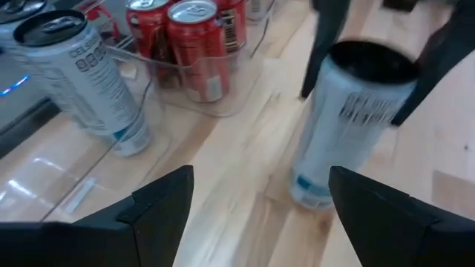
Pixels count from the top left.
Input: In Hebrew reading order, which of the red can located at (147,17) or the silver can located at (340,133) would be read last?
Output: the red can
Input: Which is nearer to bumping into the bottom border of the picture: the red can located at (147,17) or the silver can located at (340,133)?
Output: the silver can
Input: Going from the bottom of the image toward the top, which do you get to later: the red can located at (147,17) or the silver can located at (340,133)?
Output: the red can
Input: Which piece, left or right, would the silver can located at (340,133) land in if the picture were sliced top to bottom at a point between the red can located at (147,17) and the silver can located at (340,133)?
Output: right
